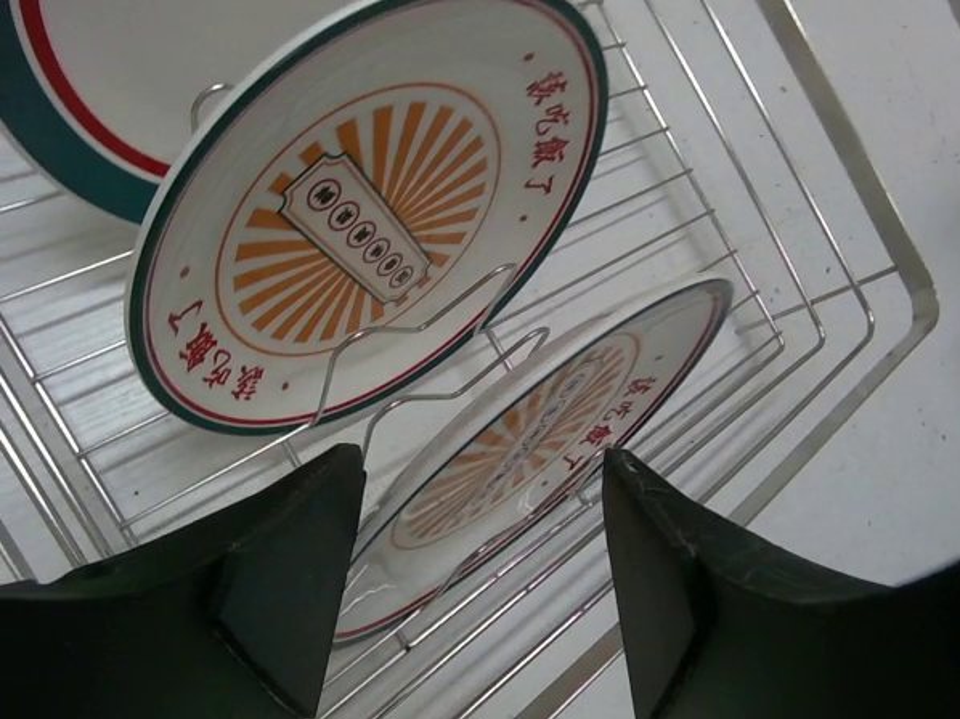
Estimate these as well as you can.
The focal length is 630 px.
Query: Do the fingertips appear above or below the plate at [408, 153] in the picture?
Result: Below.
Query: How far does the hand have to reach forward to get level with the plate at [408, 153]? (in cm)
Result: 9.8 centimeters.
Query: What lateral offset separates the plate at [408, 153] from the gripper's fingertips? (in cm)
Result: Left: 2.4 centimeters.
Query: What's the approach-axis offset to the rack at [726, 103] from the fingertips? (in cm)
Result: 38.8 centimeters.
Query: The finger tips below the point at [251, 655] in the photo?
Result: No.
